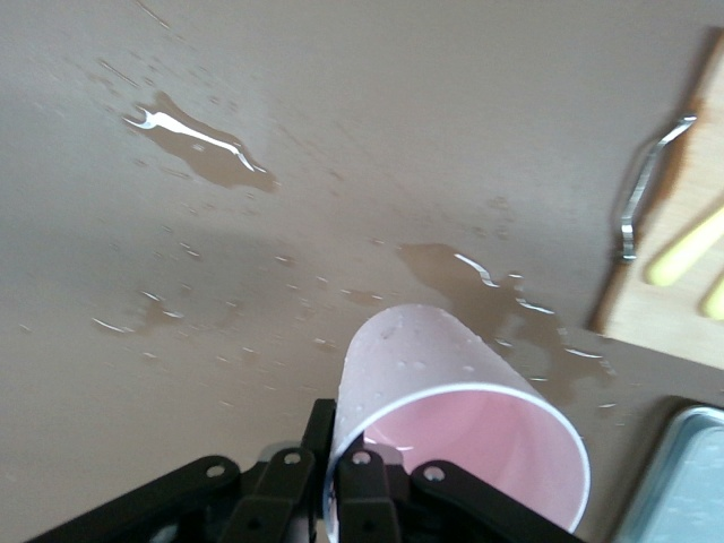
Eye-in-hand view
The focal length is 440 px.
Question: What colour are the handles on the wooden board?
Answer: Pale yellow

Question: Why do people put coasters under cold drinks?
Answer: Coasters catch condensation so it doesn't leave marks on the table.

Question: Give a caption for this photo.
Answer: A robot gripper works above a wet grey surface, with a wooden board off to one side.

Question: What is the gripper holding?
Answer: It is holding a pink cup by its rim.

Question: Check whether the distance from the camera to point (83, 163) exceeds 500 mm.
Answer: No

